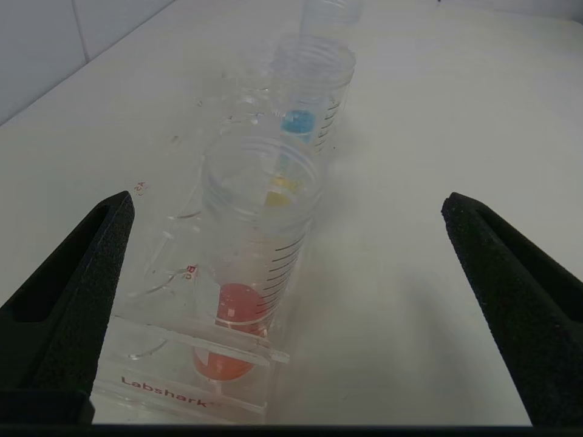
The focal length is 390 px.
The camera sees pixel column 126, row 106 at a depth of 13.5 inches.
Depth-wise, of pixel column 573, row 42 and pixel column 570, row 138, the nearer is pixel column 570, row 138.
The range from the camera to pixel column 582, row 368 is 2.8 inches.
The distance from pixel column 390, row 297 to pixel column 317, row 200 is 3.2 inches.
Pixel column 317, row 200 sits 10.7 inches from the camera.
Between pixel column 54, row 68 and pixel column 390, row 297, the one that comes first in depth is pixel column 390, row 297.
